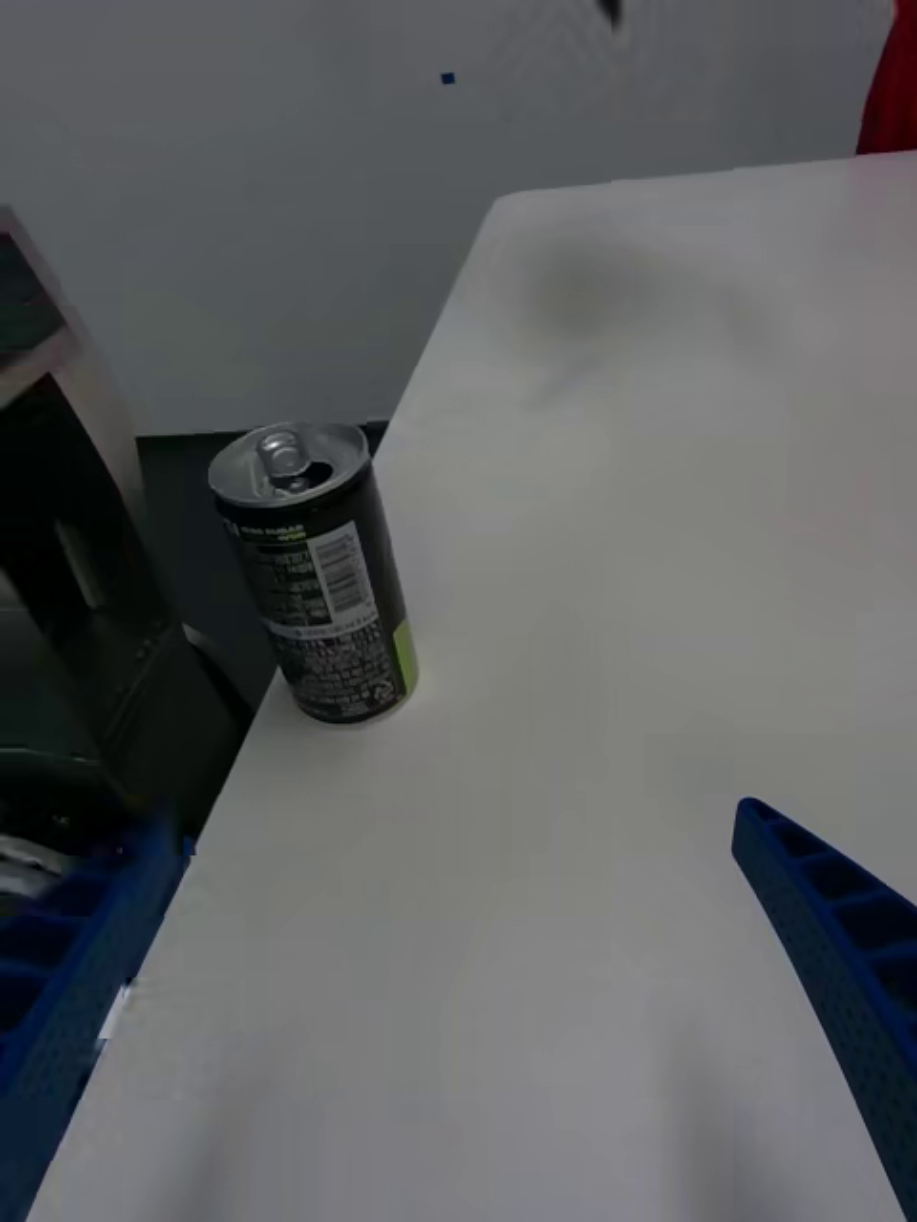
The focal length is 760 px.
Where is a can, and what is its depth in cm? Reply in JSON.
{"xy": [316, 573], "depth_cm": 23.7}
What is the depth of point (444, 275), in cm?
154.1
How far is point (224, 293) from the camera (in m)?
1.565
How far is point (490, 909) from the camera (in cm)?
22.6
